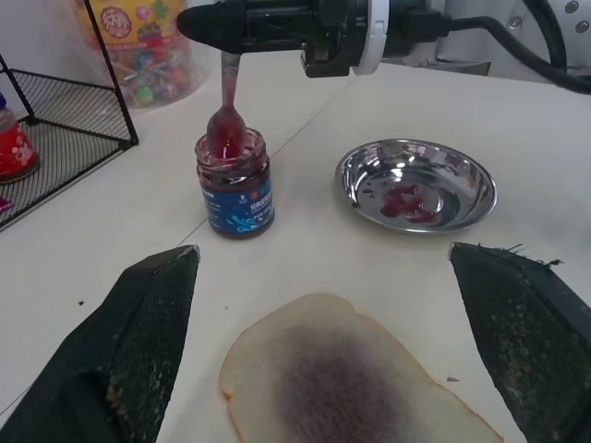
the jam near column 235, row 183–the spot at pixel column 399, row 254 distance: 14.0cm
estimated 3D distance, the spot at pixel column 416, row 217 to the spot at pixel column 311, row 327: 14.8cm
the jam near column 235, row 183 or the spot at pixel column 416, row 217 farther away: The spot at pixel column 416, row 217
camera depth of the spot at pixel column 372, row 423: 18.8cm
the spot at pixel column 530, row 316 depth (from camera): 6.8cm
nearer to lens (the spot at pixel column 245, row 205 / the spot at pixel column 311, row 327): The spot at pixel column 311, row 327
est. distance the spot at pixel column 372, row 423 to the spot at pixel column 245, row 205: 17.2cm
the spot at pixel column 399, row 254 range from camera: 29.2cm
